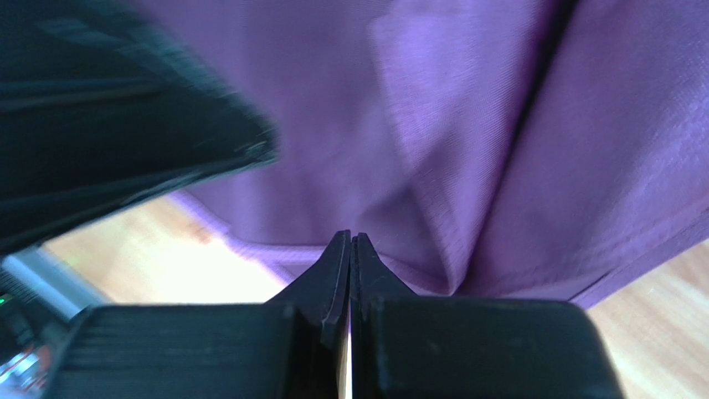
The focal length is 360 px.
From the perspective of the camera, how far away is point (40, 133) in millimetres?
66

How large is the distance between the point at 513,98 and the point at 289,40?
0.087m

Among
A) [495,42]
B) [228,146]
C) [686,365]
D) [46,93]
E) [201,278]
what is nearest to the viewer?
[46,93]

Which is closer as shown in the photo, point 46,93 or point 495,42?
point 46,93

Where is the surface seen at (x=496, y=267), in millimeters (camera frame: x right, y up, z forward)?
(53, -25, 130)

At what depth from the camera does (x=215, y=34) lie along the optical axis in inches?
5.88

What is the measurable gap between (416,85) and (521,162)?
44mm

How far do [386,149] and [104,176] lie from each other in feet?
0.326

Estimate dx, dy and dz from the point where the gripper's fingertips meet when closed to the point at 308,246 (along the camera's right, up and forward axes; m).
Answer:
(-0.020, -0.006, 0.024)

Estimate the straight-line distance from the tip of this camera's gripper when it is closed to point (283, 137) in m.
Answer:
0.054

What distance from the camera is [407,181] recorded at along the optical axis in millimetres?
150

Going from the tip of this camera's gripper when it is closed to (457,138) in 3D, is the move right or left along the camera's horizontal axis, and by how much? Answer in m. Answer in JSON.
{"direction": "right", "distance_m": 0.037}

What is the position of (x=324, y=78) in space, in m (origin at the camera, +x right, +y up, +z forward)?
(-0.010, 0.048, 0.143)

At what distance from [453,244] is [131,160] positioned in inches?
4.19

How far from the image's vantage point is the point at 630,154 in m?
0.090

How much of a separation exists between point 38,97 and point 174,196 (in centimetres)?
13.7

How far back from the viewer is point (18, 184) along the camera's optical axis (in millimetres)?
66

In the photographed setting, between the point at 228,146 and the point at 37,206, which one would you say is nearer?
the point at 37,206

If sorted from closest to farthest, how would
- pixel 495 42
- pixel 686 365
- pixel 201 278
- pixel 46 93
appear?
pixel 46 93 → pixel 495 42 → pixel 686 365 → pixel 201 278

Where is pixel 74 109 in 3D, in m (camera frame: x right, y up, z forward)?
(-0.053, 0.017, 0.068)

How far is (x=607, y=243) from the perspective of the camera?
96 mm

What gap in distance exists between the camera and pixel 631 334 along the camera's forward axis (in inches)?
5.79

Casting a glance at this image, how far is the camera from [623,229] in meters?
0.094

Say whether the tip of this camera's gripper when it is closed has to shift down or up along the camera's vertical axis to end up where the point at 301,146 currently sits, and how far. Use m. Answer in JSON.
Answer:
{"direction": "up", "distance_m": 0.040}

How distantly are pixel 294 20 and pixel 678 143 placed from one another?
126 millimetres

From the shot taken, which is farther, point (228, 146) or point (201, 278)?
point (201, 278)

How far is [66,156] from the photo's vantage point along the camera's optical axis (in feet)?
0.229
